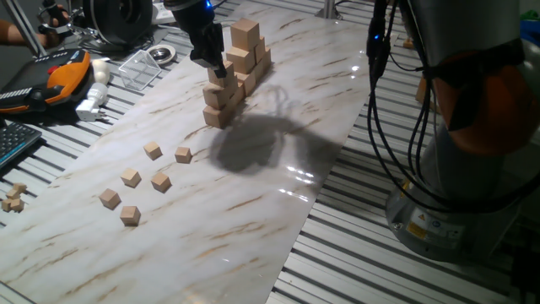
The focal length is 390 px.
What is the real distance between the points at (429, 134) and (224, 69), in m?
0.439
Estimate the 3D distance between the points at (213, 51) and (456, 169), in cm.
50.7
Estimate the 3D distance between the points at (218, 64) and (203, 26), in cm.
9.7
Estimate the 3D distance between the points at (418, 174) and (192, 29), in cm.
49.8
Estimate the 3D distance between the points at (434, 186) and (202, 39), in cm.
51.0
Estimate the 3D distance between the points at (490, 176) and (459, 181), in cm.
5.0
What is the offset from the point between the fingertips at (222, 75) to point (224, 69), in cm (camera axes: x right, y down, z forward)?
0.5, -1.1, -0.7
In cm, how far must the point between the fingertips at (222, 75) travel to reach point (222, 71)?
2.2
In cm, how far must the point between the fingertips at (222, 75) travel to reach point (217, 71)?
2.9
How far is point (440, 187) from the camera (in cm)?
66.7
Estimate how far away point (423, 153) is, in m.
0.699
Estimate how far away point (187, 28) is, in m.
0.741
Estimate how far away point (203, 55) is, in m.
0.761
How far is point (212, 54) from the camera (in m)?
0.795
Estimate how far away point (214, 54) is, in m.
0.794
